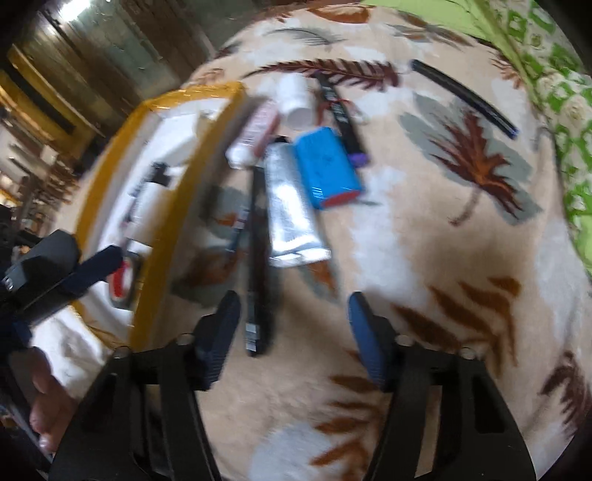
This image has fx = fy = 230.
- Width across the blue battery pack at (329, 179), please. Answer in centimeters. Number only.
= 3.6
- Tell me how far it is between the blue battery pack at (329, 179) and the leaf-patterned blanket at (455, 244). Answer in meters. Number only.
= 0.096
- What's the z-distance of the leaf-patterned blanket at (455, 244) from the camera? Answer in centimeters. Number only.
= 12.2
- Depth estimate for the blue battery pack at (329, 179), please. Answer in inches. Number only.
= 5.9
